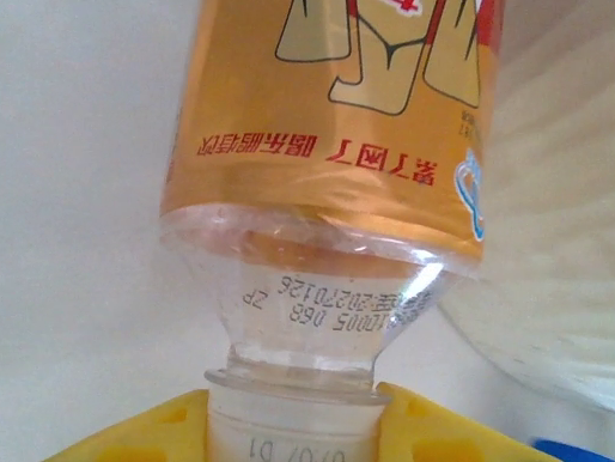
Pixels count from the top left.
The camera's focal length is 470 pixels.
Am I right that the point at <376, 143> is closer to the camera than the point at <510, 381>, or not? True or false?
True.
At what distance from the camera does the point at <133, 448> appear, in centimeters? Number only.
6.9
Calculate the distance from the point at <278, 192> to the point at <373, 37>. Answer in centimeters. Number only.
2.7
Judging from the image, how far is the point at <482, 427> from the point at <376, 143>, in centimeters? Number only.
4.7
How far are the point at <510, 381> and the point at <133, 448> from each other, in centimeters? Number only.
17.0
